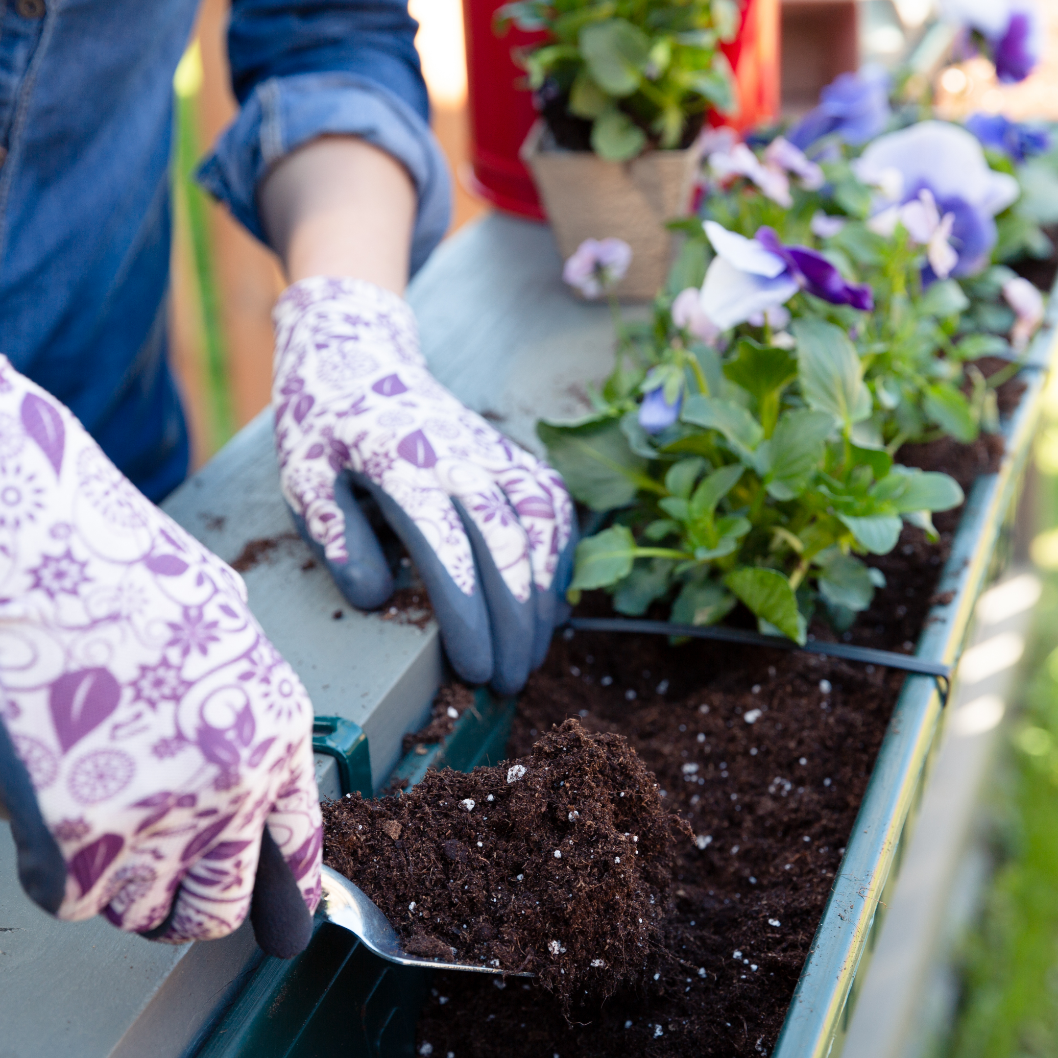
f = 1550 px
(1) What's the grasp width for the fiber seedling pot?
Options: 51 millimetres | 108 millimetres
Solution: 108 millimetres
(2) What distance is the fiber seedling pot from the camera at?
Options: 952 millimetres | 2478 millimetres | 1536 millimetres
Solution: 952 millimetres
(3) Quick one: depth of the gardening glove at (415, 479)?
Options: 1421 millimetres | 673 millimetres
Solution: 673 millimetres
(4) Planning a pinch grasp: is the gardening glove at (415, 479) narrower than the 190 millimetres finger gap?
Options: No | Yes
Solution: Yes
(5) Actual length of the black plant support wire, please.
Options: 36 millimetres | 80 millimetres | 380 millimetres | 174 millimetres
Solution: 174 millimetres
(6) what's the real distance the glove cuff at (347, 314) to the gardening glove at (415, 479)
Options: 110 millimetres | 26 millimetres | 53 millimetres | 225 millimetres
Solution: 110 millimetres
